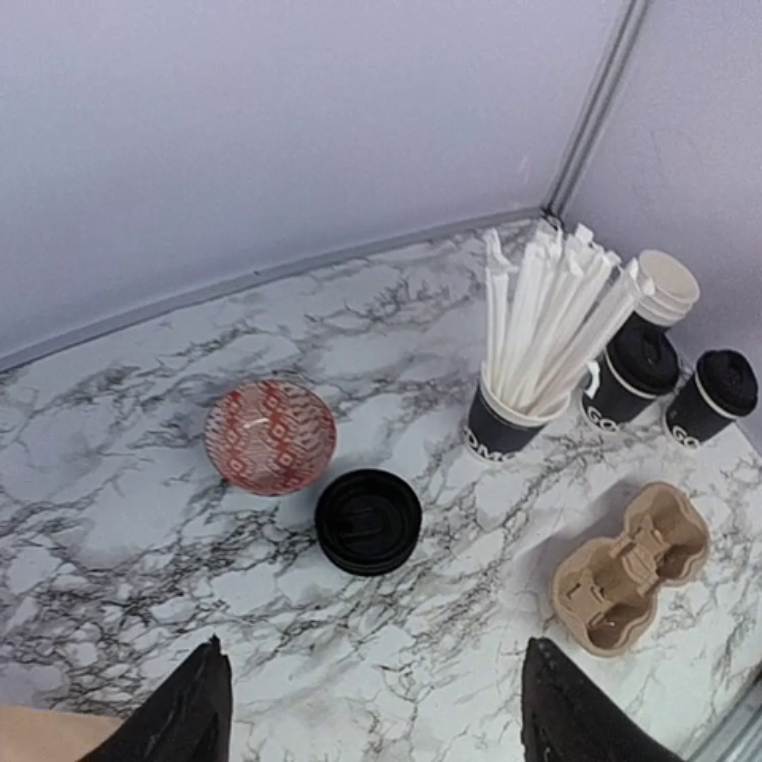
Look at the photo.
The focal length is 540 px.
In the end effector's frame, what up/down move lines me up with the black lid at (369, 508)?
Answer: 20.2 centimetres down
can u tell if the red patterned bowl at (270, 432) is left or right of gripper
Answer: left
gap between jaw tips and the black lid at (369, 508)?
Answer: ~37.8 centimetres
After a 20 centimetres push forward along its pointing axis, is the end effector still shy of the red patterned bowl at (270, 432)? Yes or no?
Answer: yes
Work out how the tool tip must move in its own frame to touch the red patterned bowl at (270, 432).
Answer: 10.0 centimetres left; 16.5 centimetres down; 39.2 centimetres forward
